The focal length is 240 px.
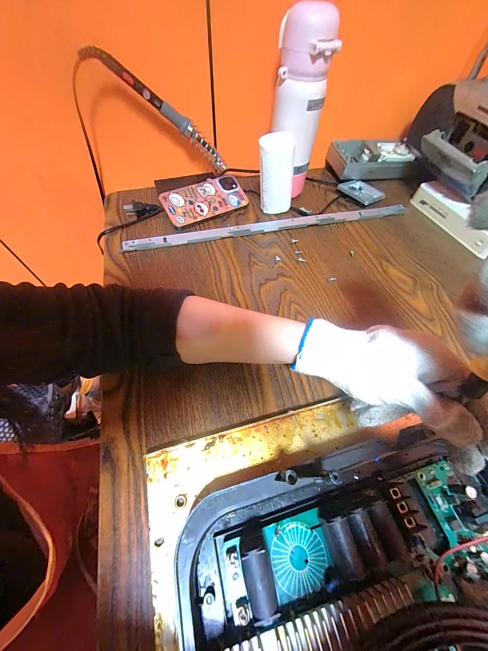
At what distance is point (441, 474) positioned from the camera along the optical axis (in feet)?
0.70

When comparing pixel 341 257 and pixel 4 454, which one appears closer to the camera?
pixel 4 454

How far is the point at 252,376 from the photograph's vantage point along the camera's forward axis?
0.27 m

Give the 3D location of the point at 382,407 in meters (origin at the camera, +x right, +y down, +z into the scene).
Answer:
(0.116, 0.069, 0.199)

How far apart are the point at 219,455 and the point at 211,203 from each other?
0.39 m

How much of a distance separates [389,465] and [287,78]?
461 mm

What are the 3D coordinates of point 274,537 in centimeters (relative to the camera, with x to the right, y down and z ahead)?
(2.4, 16.7, 18.8)

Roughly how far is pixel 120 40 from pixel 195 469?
17.72 inches

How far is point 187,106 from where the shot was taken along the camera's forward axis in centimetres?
34.0

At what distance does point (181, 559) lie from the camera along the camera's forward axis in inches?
6.73

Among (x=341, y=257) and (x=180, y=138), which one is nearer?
(x=341, y=257)

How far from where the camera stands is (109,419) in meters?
0.24

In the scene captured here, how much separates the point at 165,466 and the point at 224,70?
39.6cm

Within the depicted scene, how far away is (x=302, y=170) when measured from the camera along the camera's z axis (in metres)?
0.40

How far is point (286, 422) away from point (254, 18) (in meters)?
0.34

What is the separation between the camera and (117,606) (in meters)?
0.17

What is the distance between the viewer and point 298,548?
18.5 cm

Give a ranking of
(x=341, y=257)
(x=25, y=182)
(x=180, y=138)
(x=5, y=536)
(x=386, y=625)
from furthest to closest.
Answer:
(x=25, y=182) → (x=180, y=138) → (x=341, y=257) → (x=5, y=536) → (x=386, y=625)

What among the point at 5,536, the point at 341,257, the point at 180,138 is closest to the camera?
the point at 5,536

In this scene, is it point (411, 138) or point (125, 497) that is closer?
point (125, 497)

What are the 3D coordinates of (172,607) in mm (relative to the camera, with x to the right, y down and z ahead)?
(-52, 205, 173)

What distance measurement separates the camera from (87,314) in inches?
8.58

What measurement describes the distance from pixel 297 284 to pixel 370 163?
0.31m
